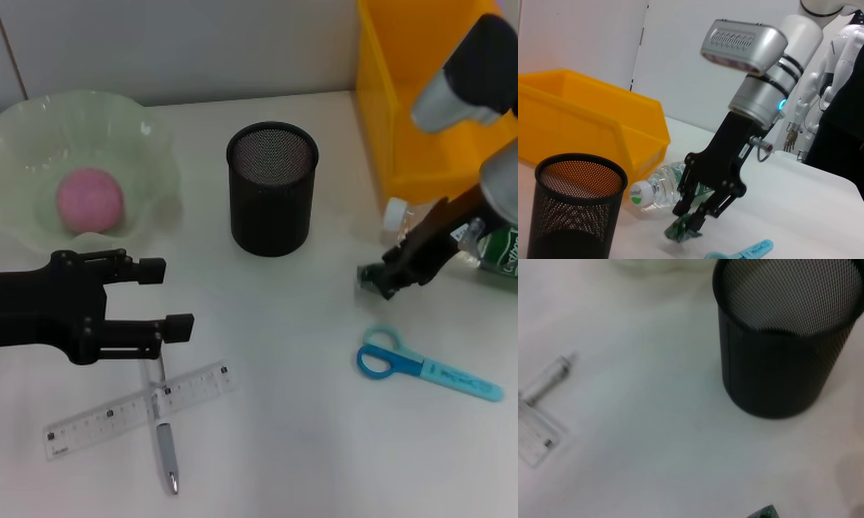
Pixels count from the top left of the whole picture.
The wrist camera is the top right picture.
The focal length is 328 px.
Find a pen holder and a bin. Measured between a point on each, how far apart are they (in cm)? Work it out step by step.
Pen holder: at (577, 207), depth ≈ 27.9 cm
Bin: at (583, 126), depth ≈ 43.7 cm
Gap across the image ≈ 8.4 cm
Depth gap = 43.7 - 27.9 = 15.8 cm
Distance = √(gap across the image² + depth gap²) = √(8.4² + 15.8²) = 17.9 cm
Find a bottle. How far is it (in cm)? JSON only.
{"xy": [660, 187], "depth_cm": 44.5}
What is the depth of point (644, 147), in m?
0.55
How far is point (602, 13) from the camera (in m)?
0.63
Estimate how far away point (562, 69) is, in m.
0.56
